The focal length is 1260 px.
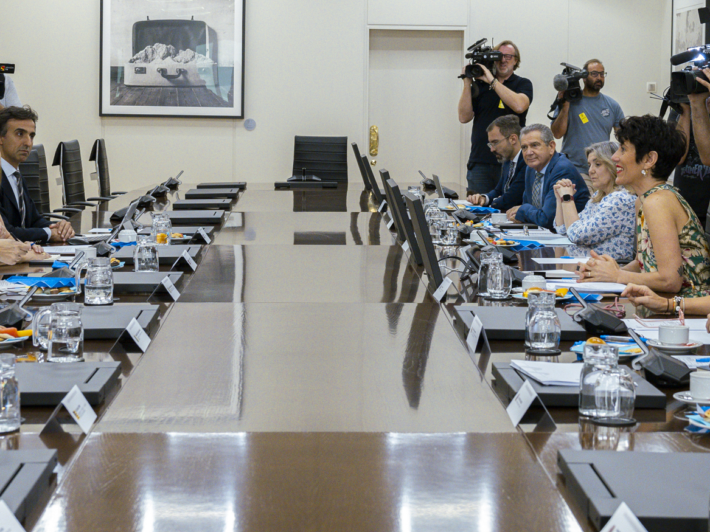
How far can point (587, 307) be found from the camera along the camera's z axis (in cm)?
315

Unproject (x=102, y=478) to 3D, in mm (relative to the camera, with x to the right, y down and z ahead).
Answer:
(-366, 306, 1879)

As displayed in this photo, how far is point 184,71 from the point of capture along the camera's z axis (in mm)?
11765

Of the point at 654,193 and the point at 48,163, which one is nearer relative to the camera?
the point at 654,193

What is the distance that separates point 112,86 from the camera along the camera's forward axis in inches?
465

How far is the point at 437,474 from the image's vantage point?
1.90 meters

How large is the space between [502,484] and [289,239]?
3.66 metres

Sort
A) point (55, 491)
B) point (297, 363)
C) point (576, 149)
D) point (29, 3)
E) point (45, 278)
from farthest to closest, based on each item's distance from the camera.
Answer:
point (29, 3) > point (576, 149) > point (45, 278) > point (297, 363) > point (55, 491)

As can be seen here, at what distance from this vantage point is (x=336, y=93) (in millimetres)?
11918

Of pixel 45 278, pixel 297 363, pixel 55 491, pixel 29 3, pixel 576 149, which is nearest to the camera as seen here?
pixel 55 491

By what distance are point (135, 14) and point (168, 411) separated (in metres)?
9.93

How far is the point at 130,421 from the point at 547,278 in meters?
2.15

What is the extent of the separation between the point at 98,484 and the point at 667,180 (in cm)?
346

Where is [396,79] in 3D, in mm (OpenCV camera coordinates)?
(403, -1806, 12083)

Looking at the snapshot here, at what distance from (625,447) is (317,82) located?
1008 cm

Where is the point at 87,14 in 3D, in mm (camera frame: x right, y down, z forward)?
(-2501, -2354, 11732)

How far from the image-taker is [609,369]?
7.32 feet

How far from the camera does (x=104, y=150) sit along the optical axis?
34.5 ft

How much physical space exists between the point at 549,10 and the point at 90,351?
9.71 meters

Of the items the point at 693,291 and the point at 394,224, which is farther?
the point at 394,224

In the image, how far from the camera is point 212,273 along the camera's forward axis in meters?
4.26

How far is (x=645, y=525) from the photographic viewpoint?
5.39ft

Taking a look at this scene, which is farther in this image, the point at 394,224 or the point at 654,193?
the point at 394,224
